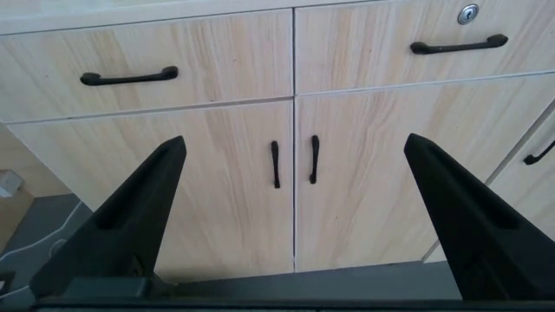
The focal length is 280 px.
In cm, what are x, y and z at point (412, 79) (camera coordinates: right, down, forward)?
(22.8, -13.0, 47.7)

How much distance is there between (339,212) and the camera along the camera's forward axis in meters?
0.748

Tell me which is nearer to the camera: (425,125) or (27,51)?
(27,51)

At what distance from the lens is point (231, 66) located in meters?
0.407

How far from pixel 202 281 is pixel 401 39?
1.011 meters

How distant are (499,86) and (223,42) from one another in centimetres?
49.7

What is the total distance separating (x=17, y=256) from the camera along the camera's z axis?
114.2cm

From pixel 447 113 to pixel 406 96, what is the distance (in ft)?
0.382

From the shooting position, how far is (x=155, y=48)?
0.372m

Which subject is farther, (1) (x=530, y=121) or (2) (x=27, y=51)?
(1) (x=530, y=121)

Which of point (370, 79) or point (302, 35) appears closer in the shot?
point (302, 35)

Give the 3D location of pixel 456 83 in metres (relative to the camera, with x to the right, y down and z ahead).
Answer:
(0.316, -0.129, 0.497)

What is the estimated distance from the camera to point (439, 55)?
445mm

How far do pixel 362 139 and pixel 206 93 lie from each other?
322mm

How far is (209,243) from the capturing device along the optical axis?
32.74 inches

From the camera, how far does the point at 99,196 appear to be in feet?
2.120

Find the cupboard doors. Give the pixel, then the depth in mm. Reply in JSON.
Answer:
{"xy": [217, 191], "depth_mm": 659}

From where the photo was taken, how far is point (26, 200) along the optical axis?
1.267m
